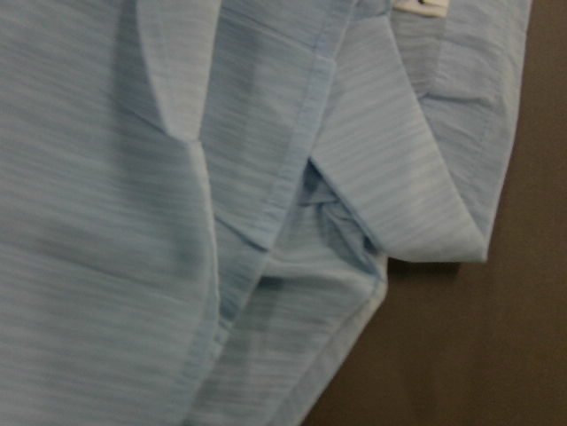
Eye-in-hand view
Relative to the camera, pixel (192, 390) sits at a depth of 14.1 centimetres.
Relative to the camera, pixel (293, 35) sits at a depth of 16.5 centimetres.
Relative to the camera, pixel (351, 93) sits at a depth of 16.6 centimetres.
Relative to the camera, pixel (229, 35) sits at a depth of 16.0 centimetres.
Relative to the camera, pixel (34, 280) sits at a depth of 13.8 centimetres.
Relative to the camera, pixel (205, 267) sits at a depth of 14.7 centimetres.
